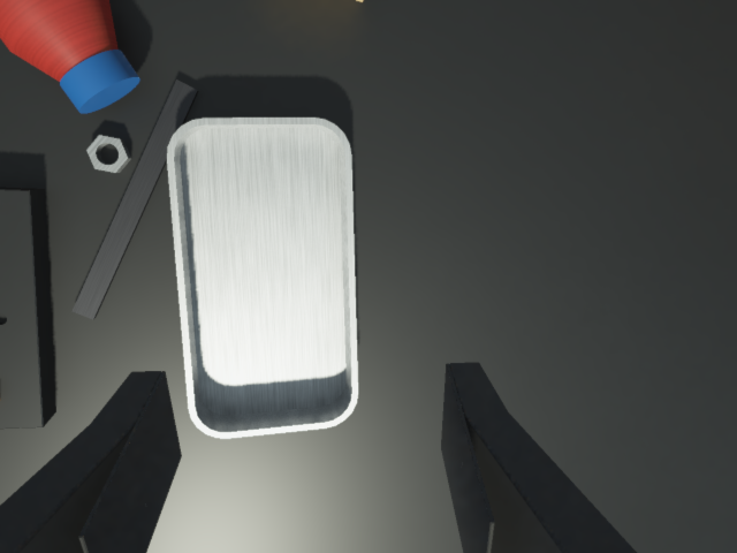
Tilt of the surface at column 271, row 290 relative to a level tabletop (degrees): 0
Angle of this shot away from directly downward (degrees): 15
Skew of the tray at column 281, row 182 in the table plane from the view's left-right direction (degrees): 89
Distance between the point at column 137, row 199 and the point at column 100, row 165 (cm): 2.2
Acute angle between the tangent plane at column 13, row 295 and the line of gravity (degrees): 90
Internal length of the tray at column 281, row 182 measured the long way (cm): 15.2
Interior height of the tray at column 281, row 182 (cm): 2.1
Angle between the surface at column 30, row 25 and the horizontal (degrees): 31
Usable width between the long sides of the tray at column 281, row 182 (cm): 8.0
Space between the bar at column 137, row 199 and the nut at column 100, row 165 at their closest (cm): 0.5
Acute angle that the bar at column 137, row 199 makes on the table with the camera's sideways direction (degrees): 63
